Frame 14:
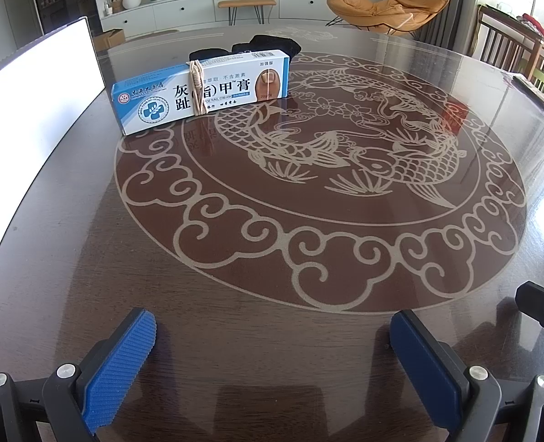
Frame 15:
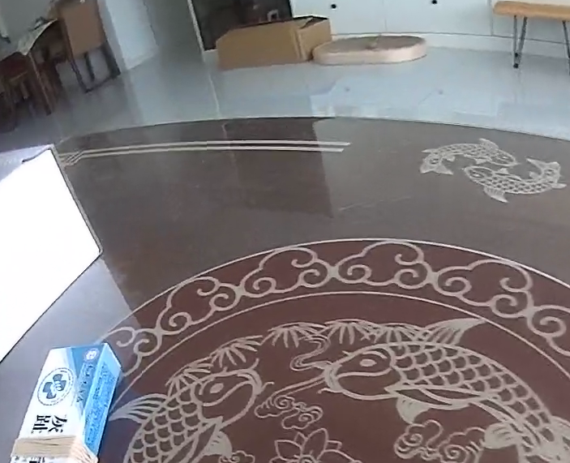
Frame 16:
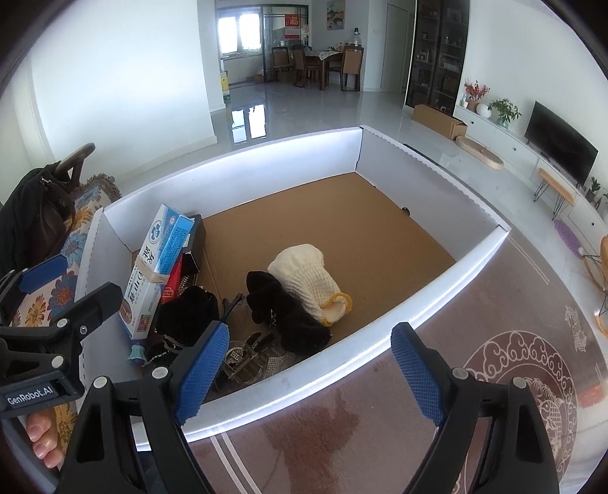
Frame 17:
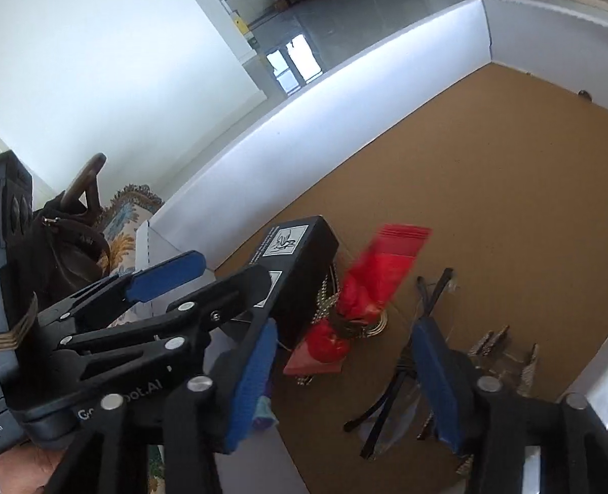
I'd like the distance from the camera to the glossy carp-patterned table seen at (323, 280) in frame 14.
5.2 inches

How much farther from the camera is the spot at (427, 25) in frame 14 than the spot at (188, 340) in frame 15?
59.8 inches

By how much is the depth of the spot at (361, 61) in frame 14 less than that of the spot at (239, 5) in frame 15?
115.6 inches

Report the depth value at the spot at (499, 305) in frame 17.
6.7 inches

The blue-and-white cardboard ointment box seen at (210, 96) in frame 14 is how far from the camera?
8.4 inches

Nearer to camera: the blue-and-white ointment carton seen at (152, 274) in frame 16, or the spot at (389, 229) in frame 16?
the blue-and-white ointment carton seen at (152, 274) in frame 16

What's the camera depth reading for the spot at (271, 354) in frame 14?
4.3 inches

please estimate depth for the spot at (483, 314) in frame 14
4.6 inches

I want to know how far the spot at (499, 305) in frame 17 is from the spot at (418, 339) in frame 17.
4.4 inches

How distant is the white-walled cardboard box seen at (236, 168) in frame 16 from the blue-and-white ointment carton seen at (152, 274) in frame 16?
8.6 inches

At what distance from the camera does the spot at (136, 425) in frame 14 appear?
3.4 inches

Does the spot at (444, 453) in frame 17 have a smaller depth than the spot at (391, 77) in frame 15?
yep

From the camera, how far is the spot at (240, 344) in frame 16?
9.3 inches

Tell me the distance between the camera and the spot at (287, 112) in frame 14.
8.8 inches

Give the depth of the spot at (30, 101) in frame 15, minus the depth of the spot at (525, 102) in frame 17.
147.3 inches

